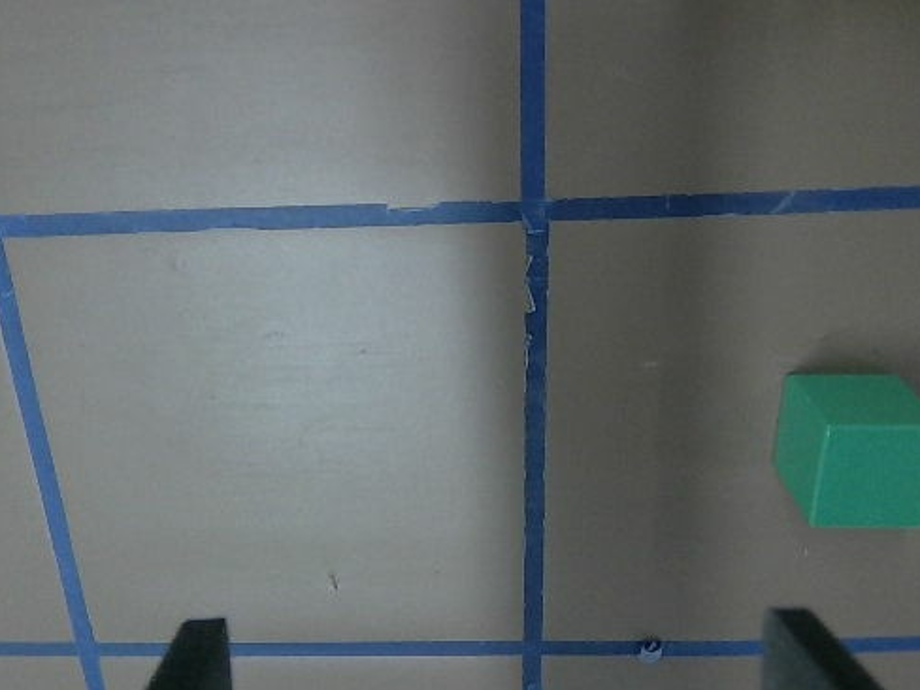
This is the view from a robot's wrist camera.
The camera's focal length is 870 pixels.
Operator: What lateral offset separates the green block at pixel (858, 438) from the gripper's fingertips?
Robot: Right: 16.2 cm.
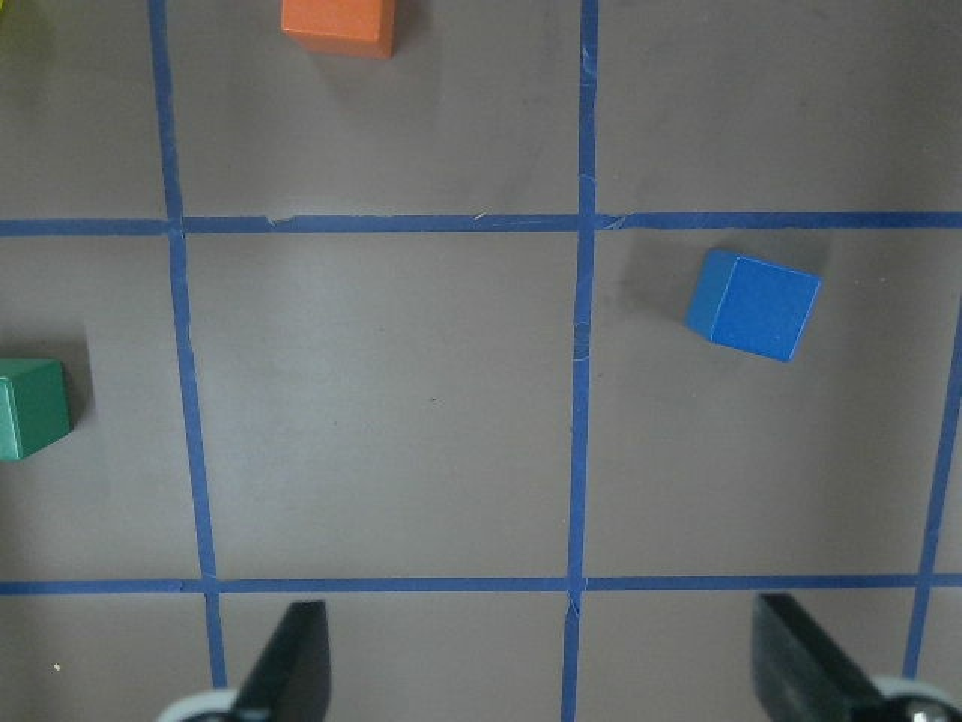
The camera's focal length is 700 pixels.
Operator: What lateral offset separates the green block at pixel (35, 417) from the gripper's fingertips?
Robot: Left: 27.6 cm.
